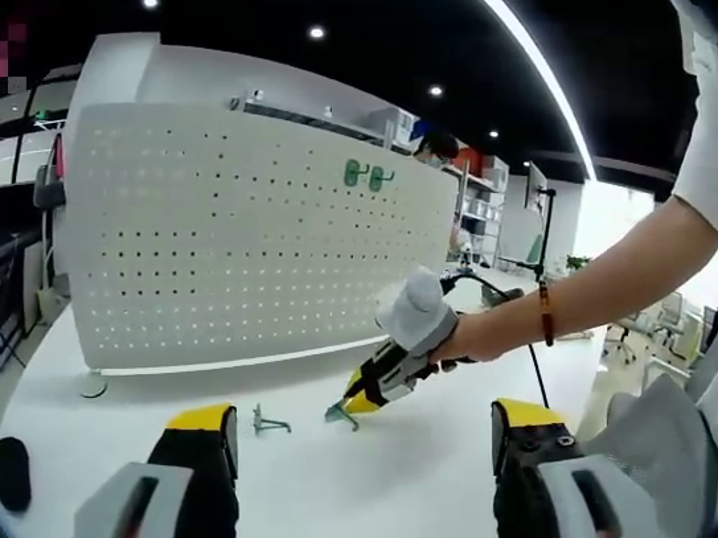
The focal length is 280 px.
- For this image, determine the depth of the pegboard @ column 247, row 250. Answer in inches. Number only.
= 14.5
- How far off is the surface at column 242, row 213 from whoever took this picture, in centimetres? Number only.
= 35.0
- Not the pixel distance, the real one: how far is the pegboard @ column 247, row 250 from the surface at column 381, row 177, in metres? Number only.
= 0.255
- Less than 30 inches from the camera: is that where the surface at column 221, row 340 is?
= yep
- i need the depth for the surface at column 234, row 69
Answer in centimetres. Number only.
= 207.9
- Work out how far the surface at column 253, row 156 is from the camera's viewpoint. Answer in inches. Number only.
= 13.2
